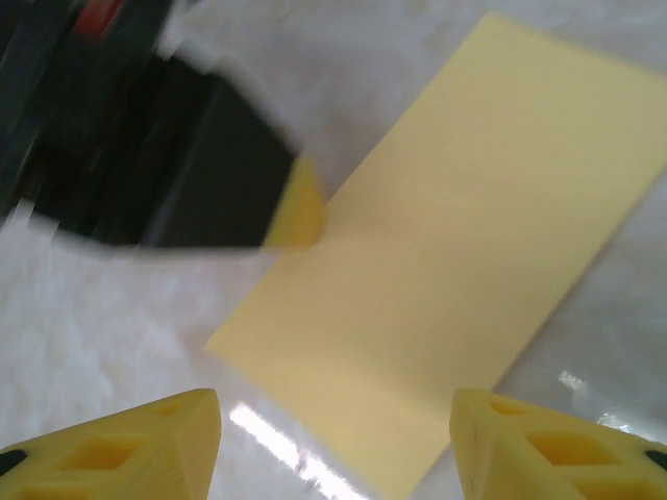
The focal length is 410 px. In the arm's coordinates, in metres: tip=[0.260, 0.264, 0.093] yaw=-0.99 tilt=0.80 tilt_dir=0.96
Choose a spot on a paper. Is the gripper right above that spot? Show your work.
Paper: at (469, 223)
Going straight down, the gripper lands at: (409, 391)
Error right in the image ≈ 0.030 m
Error up in the image ≈ 0.070 m
Image right, in the arm's axes = (cos(yaw), sin(yaw)) = (cos(-0.99), sin(-0.99)) = (0.549, -0.836)
Image up, in the arm's axes = (-sin(yaw), cos(yaw)) = (0.836, 0.549)
Move = error right × image right + error up × image up = 0.030 × (0.549, -0.836) + 0.070 × (0.836, 0.549) = (0.075, 0.013) m
Goal = tip + move = (0.260, 0.264) + (0.075, 0.013) = (0.335, 0.277) m
Distance to move = √(0.075² + 0.013²) = 0.076 m
Lined up (within 0.02 m)? 0.076 ≥ 0.02, so no
